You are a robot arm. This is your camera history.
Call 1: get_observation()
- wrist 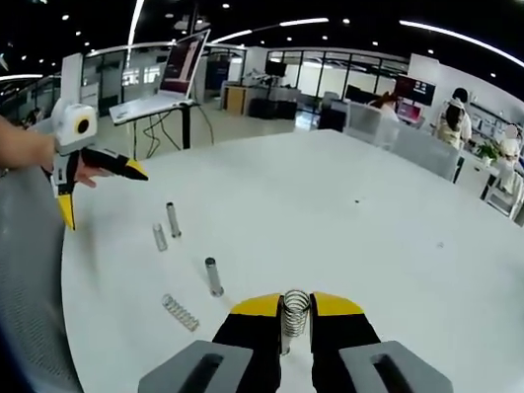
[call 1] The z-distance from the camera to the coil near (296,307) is 11 centimetres.
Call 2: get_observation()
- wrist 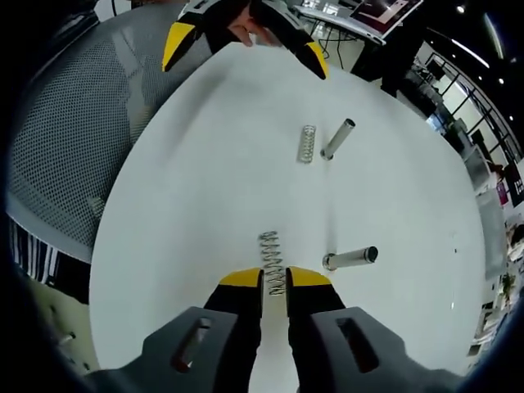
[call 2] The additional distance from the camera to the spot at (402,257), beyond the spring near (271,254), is 2 centimetres.
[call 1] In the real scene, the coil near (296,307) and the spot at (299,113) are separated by 580 centimetres, point to point.
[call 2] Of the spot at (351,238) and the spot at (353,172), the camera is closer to the spot at (351,238).
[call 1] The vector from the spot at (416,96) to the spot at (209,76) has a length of 491 centimetres.
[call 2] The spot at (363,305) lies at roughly 13 centimetres from the camera.
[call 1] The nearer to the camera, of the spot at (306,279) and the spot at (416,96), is the spot at (306,279).
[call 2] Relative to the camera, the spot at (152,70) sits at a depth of 17 centimetres.
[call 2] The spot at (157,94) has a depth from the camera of 20 centimetres.
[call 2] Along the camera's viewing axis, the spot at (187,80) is 22 centimetres out.
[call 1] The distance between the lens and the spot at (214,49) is 470 centimetres.
